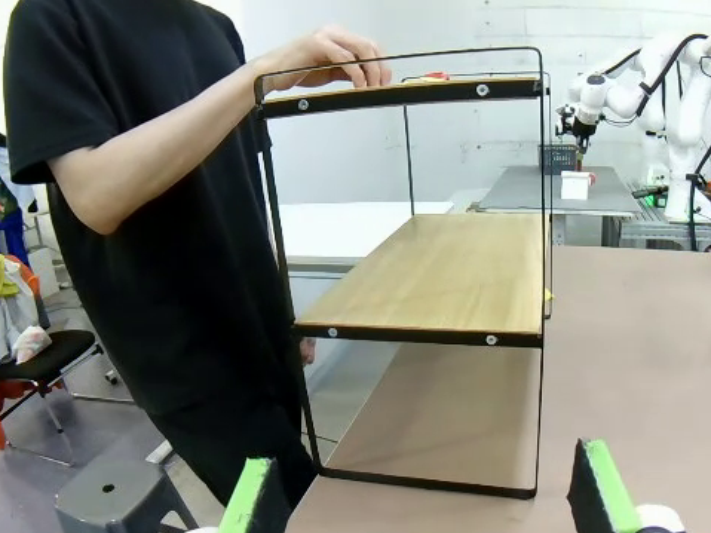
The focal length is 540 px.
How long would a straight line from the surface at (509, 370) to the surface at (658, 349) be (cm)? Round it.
21 cm
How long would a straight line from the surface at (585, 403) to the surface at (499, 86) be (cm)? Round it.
38 cm
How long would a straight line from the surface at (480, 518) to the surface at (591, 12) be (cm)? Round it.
338 cm
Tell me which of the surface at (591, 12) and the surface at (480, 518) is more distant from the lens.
the surface at (591, 12)
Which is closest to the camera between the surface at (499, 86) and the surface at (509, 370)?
the surface at (499, 86)
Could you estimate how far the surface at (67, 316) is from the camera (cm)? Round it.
312 cm
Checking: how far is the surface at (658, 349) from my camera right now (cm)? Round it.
63 cm
